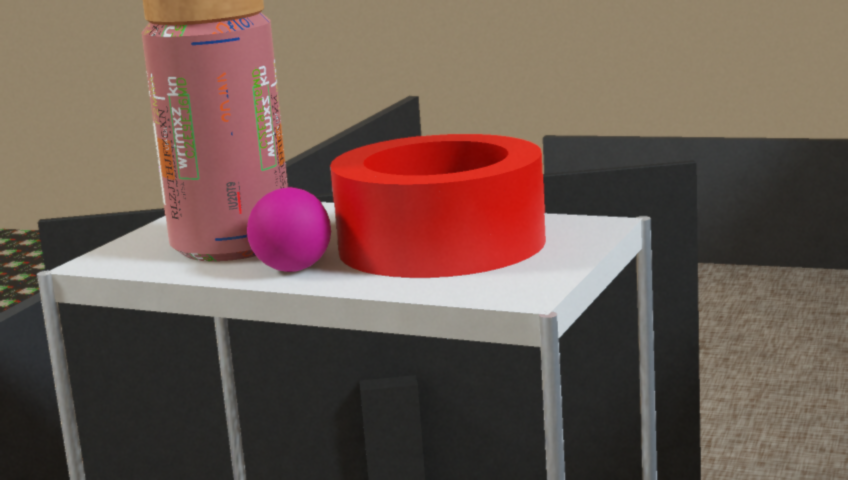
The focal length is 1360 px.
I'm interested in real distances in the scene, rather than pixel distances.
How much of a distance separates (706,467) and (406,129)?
1061mm

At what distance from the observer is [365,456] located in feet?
4.412

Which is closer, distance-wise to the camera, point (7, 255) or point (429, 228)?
point (429, 228)

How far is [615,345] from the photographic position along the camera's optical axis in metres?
1.334

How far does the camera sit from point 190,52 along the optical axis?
2.251 ft

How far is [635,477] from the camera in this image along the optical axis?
1.376m

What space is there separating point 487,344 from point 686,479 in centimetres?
25.6

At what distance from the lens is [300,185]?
7.093 feet

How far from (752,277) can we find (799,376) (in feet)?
1.478

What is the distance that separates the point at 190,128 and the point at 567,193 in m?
0.641

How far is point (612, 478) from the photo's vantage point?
137.4cm

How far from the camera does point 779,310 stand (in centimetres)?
222.3

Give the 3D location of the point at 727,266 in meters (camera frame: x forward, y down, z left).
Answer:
(2.457, 0.048, -0.548)

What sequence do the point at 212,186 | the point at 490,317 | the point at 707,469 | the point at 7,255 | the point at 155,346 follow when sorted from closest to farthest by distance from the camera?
the point at 490,317 → the point at 212,186 → the point at 155,346 → the point at 707,469 → the point at 7,255

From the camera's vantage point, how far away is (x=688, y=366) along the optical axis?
4.418 ft

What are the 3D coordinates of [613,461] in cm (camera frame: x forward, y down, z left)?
(136.9, 22.3, -19.1)

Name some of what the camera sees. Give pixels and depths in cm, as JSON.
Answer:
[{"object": "jar", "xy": [213, 120], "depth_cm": 69.6}]

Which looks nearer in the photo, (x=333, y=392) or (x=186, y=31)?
(x=186, y=31)
